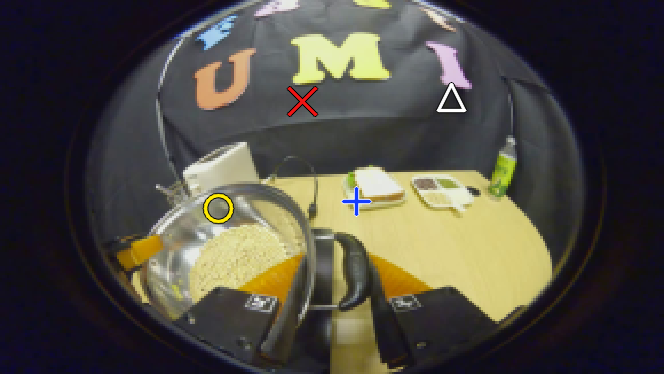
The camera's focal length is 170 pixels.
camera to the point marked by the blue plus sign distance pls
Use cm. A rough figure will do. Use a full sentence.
In this image, the depth of the point marked by the blue plus sign is roughly 40 centimeters.

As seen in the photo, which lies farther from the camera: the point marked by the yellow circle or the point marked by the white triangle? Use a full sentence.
Ranking the point marked by the yellow circle and the point marked by the white triangle by depth, the farther comes out as the point marked by the white triangle.

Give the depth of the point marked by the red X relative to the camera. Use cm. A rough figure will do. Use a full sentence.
In camera coordinates, the point marked by the red X has a depth of 50 centimeters.

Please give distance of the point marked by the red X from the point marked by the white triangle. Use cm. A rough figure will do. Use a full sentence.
The segment joining the point marked by the red X and the point marked by the white triangle has a length of 60 centimeters.

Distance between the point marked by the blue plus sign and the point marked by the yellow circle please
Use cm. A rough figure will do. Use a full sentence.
A straight line from the point marked by the blue plus sign to the point marked by the yellow circle would be 30 centimeters long.

